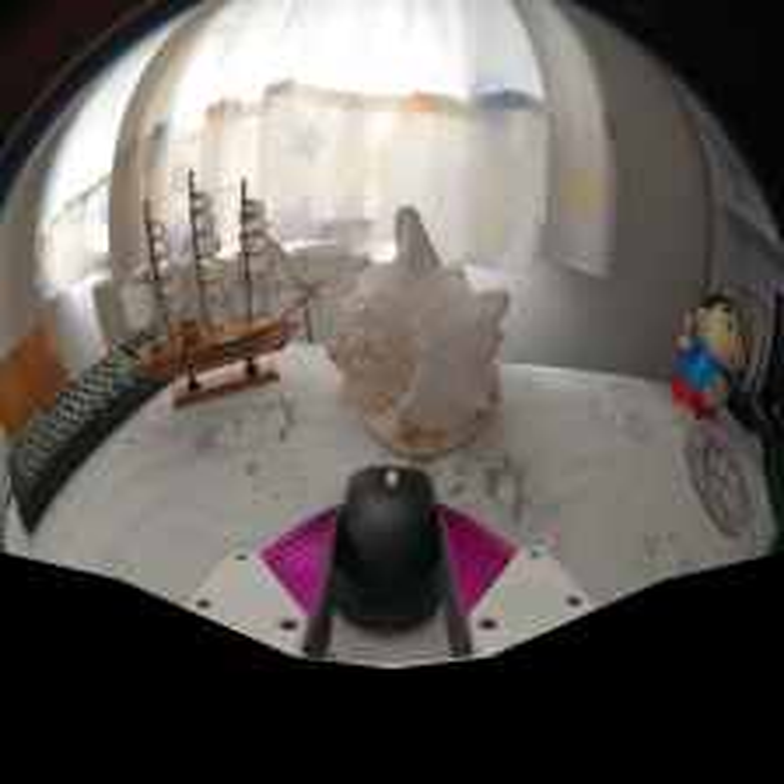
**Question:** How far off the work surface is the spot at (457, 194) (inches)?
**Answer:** 8.6

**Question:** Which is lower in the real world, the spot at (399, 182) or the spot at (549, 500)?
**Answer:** spot at (549, 500)

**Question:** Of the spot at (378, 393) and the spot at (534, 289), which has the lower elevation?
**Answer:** spot at (378, 393)

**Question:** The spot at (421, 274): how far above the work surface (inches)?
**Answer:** 5.2

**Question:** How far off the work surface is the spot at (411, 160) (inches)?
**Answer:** 10.6

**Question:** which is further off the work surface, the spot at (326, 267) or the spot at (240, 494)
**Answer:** spot at (326, 267)

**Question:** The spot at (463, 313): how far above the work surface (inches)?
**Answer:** 4.5

